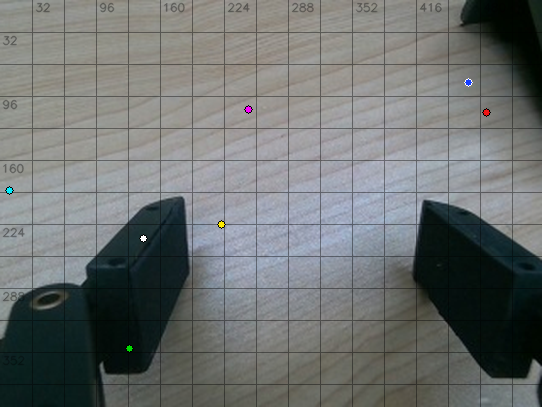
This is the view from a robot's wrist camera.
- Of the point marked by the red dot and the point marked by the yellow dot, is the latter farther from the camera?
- no
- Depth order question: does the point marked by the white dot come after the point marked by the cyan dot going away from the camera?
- no
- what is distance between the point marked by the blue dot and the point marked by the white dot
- about 14.1 cm
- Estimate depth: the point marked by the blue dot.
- about 14.9 cm
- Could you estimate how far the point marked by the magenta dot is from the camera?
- about 14.0 cm
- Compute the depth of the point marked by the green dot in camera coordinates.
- about 6.6 cm
